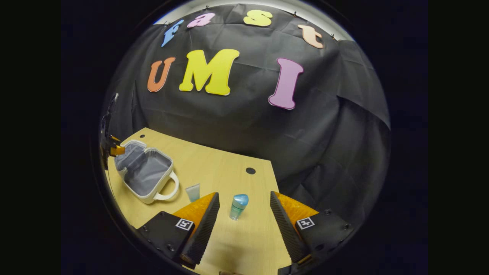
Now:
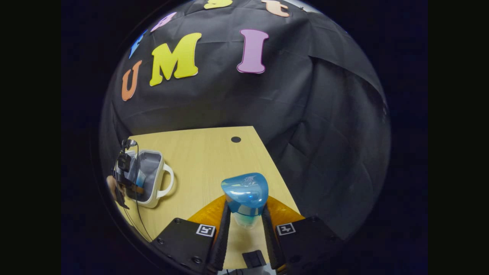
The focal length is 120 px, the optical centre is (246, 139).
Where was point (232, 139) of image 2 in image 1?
[247, 169]
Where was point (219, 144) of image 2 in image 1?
[233, 170]
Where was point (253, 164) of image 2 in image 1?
[261, 197]
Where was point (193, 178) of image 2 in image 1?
hidden
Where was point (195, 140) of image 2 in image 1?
[209, 160]
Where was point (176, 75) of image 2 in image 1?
[207, 90]
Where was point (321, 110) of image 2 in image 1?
[340, 155]
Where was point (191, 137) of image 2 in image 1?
[206, 156]
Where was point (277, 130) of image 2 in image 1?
[292, 170]
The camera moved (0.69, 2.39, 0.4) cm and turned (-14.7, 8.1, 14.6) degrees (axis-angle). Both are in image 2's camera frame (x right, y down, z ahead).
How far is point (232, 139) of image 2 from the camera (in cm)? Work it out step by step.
Match in image 1: (247, 169)
Lens distortion: small
With the camera's turn undone = (247, 169) rotated by (14.7, -8.1, -14.6) degrees = (234, 139)
Disparity in x = 234 − 232 = 2 px, too small to triangulate
Depth ≈ 63.4 cm
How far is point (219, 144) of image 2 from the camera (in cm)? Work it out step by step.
Match in image 1: (233, 170)
Lens distortion: too large to triangulate
Depth ≈ 58.7 cm
